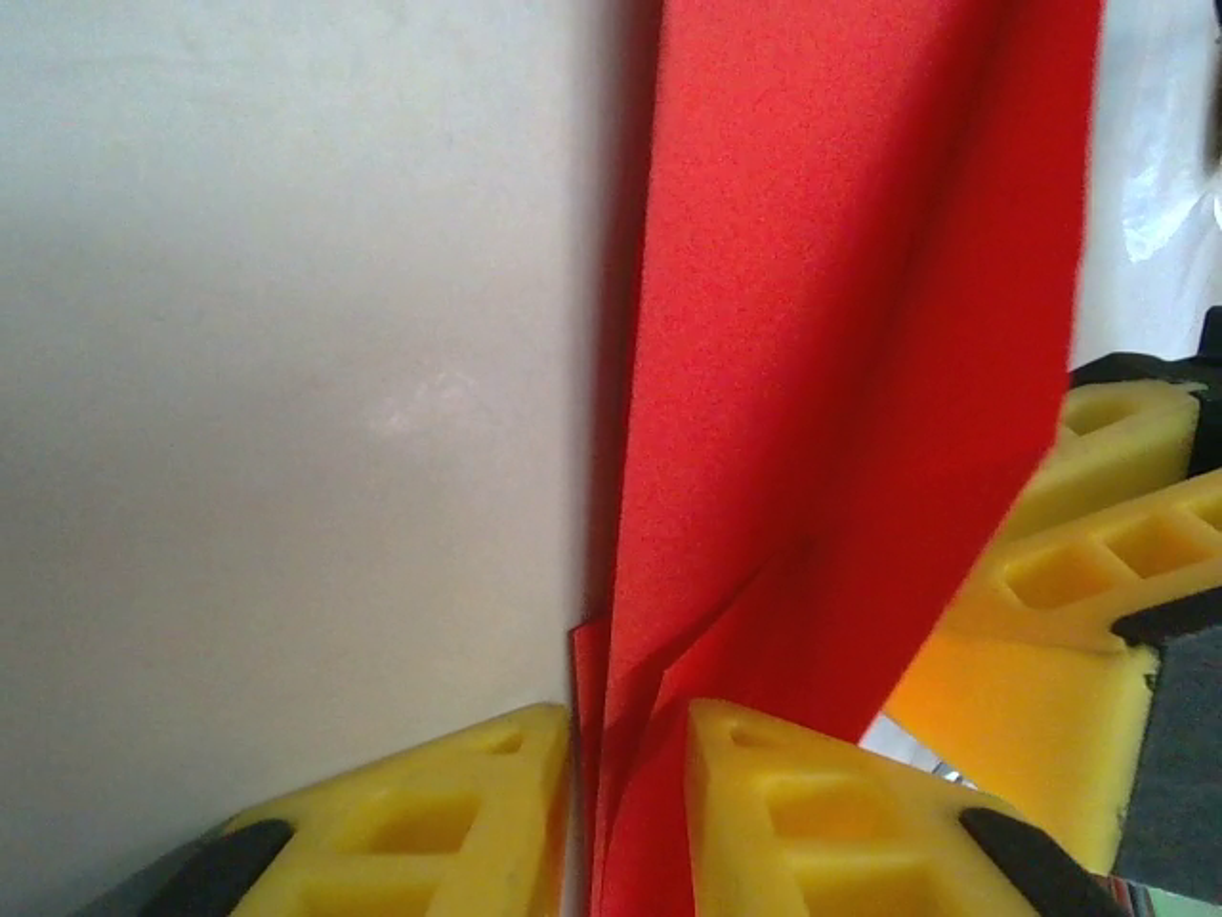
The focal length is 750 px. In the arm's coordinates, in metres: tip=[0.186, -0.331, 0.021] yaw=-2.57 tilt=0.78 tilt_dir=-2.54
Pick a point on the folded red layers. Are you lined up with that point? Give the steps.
Folded red layers: pixel (841, 344)
Where the gripper would land, going straight down: (612, 728)
Offset right in the image ≈ 0.040 m
Offset up in the image ≈ 0.042 m
Image right, in the arm's axes = (cos(yaw), sin(yaw)) = (cos(-2.57), sin(-2.57)) = (-0.841, -0.541)
Image up, in the arm's axes = (-sin(yaw), cos(yaw)) = (0.541, -0.841)
Move = offset right * image right + offset up * image up = 0.040 * (-0.841, -0.541) + 0.042 * (0.541, -0.841) = (-0.011, -0.057) m
New position = tip + move = (0.186, -0.331) + (-0.011, -0.057) = (0.175, -0.388) m
Distance to move = sqrt((-0.011)^2 + (-0.057)^2) = 0.058 m
Lined up (within 0.02 m)? 0.058 >= 0.02, so no
